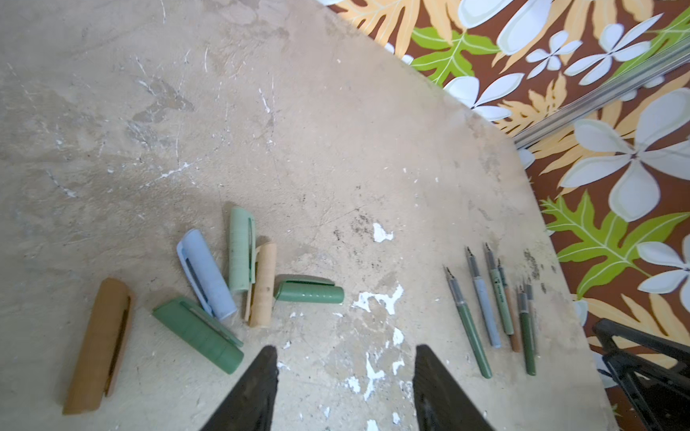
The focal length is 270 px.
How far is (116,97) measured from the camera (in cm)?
18.5

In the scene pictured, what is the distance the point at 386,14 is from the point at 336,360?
488 mm

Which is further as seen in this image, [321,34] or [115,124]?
[321,34]

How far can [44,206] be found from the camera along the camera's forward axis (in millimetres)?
147

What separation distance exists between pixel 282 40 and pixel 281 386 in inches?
12.71

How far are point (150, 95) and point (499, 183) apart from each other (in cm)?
57.9

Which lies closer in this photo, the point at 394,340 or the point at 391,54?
the point at 394,340

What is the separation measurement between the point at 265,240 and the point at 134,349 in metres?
0.10

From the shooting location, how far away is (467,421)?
0.06m

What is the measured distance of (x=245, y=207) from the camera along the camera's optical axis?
21.3 cm

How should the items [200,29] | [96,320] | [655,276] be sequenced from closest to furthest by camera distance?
[96,320] < [200,29] < [655,276]

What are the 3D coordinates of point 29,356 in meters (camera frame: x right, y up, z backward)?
(-0.148, -0.062, -0.127)

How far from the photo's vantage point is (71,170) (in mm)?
158

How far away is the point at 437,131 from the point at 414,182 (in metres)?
0.15

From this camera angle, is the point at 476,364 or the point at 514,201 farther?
the point at 514,201

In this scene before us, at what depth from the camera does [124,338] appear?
144mm

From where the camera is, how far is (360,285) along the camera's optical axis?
25.3cm

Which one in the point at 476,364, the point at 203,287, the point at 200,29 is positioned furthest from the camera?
the point at 476,364

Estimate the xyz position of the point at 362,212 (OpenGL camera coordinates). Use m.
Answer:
(0.019, 0.004, -0.288)

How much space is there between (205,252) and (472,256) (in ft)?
1.10

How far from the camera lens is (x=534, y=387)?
36.9 centimetres

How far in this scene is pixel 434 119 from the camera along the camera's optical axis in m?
0.47

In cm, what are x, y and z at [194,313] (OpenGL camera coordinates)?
(-9.1, -5.6, -16.3)
